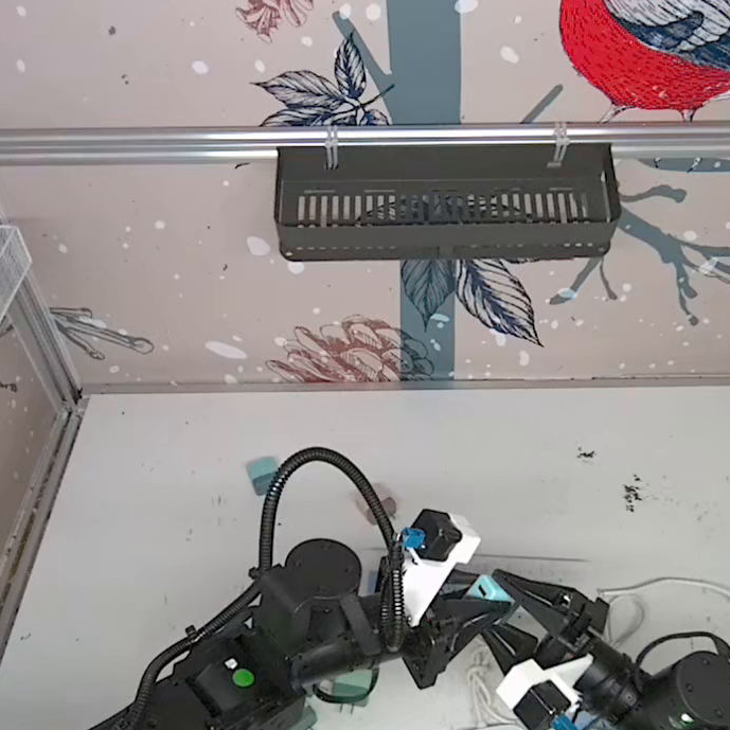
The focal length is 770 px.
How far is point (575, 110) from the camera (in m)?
0.951
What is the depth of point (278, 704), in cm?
56.0
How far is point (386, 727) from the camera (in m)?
0.886
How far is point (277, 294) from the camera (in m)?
1.153
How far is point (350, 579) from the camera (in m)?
0.559
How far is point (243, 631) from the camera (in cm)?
60.3
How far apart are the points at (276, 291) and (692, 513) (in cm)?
67.9
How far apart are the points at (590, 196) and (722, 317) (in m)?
0.366
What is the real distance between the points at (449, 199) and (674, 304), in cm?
38.7
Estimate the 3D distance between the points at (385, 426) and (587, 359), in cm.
34.8
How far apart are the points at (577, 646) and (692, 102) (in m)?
0.692
